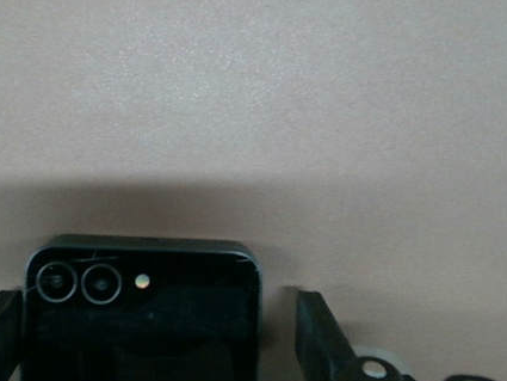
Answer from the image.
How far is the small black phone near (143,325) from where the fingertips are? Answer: 30 mm.
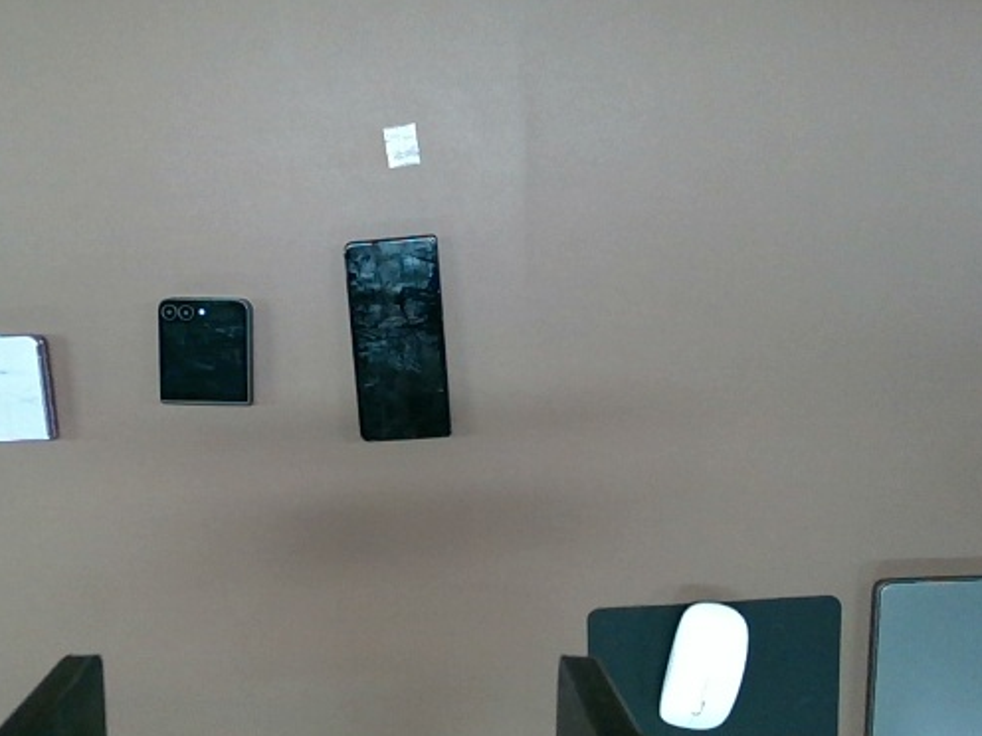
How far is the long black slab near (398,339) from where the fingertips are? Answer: 443 mm.
